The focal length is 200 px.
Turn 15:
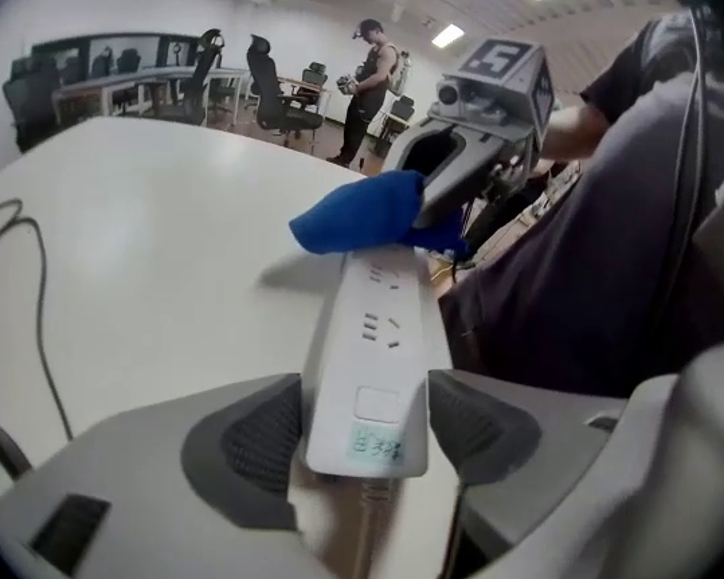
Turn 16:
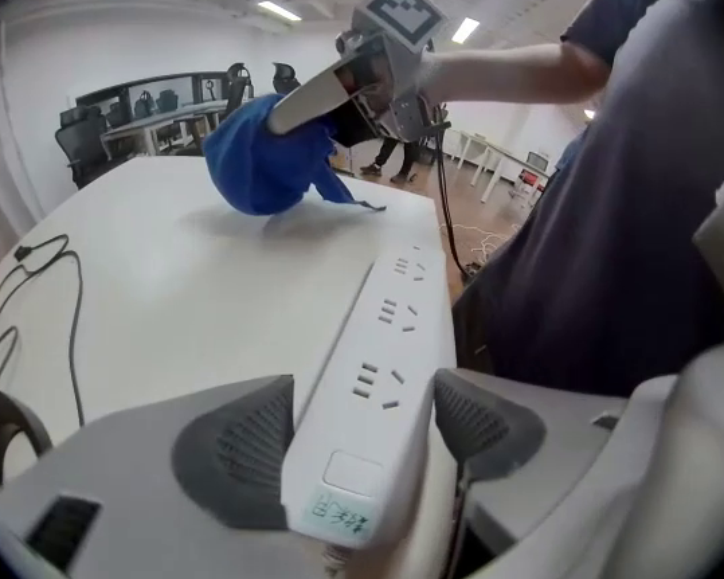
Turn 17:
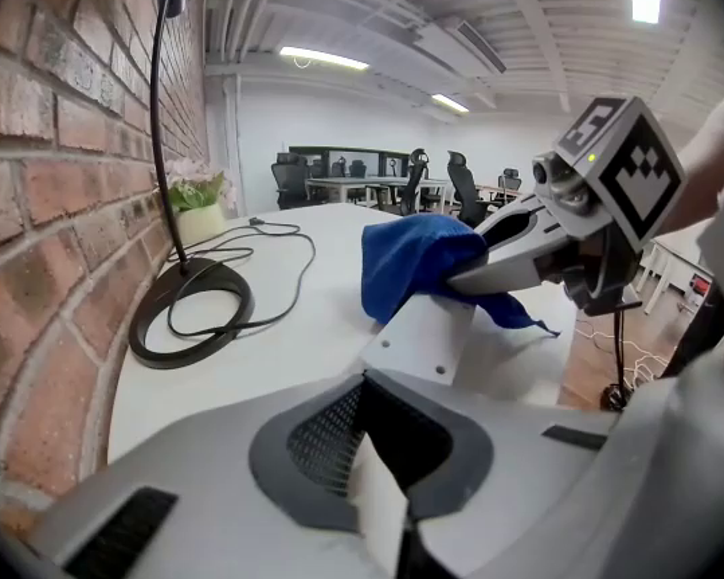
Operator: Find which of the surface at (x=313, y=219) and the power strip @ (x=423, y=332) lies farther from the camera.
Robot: the surface at (x=313, y=219)
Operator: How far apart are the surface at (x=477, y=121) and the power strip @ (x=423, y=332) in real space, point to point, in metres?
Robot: 6.074 m
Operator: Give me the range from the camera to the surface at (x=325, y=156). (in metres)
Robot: 3.414 m
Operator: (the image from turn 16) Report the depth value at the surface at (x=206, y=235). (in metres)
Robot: 0.182 m
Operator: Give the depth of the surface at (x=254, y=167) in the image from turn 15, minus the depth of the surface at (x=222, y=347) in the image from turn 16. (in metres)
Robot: 0.104 m
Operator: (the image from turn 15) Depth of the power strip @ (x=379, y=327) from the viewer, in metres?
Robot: 0.103 m
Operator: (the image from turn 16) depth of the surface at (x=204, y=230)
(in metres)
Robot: 0.186 m
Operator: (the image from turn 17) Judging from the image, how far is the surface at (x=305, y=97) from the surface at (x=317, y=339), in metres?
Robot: 4.378 m
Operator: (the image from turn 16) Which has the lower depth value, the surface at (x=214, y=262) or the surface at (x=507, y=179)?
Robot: the surface at (x=214, y=262)
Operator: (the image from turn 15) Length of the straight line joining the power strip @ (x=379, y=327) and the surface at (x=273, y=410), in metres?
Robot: 0.061 m
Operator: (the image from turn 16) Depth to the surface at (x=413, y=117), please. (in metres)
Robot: 0.151 m
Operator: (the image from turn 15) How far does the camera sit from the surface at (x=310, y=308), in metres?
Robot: 0.142 m
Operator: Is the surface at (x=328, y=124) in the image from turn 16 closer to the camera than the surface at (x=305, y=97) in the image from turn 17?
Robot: yep
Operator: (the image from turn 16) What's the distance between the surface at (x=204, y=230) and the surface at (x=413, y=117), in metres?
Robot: 0.248 m
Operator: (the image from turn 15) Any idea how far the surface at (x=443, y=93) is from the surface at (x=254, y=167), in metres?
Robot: 0.240 m
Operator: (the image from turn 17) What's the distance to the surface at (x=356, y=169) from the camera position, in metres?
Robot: 3.853 m
